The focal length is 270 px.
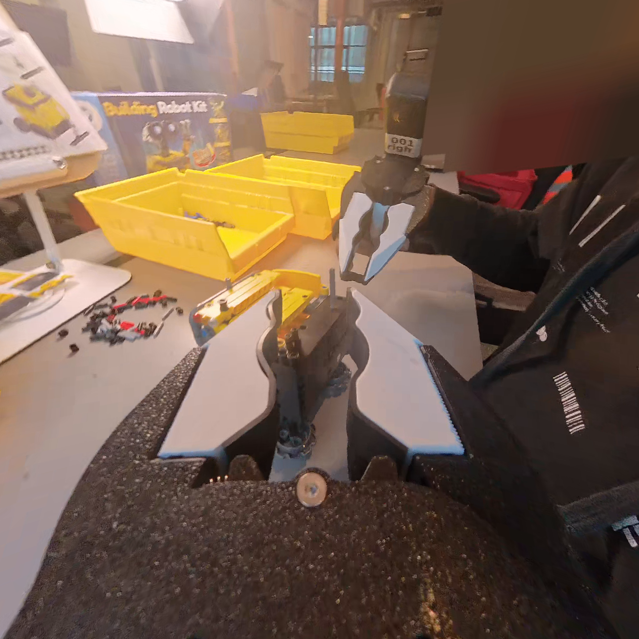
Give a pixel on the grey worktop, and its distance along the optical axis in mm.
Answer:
[69,397], 272 mm

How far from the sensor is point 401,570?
42 mm

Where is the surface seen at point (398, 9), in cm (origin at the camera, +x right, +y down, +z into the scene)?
(127.8, -499.2, 431.7)

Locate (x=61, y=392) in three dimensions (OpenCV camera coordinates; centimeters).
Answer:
(-26.6, 7.5, 27.6)

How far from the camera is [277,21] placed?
11.359 feet

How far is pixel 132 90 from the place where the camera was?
1.738 ft

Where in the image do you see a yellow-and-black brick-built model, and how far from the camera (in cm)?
(245, 296), 22.2 cm

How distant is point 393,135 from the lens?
0.915 ft

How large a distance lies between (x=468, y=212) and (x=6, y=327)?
626mm

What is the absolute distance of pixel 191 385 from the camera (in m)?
0.079

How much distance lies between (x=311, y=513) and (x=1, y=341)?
46.5 cm

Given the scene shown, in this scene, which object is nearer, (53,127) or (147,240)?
(53,127)

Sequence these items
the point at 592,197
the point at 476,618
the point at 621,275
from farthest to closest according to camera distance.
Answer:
the point at 592,197, the point at 621,275, the point at 476,618

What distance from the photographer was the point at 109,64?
0.502 metres

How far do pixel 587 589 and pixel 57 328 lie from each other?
53.6 cm

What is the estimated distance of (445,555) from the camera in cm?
4.4

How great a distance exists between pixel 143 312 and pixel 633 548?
18.94 inches

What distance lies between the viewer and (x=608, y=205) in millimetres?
213

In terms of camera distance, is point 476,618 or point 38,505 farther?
point 38,505
